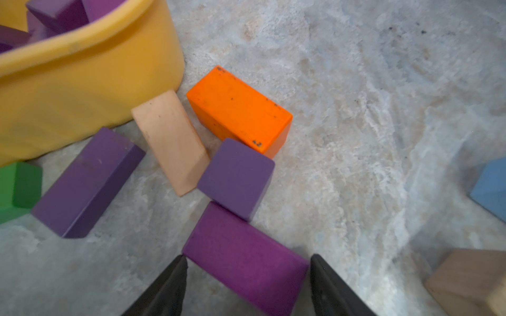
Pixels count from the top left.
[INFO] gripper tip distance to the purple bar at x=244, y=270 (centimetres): 1.1
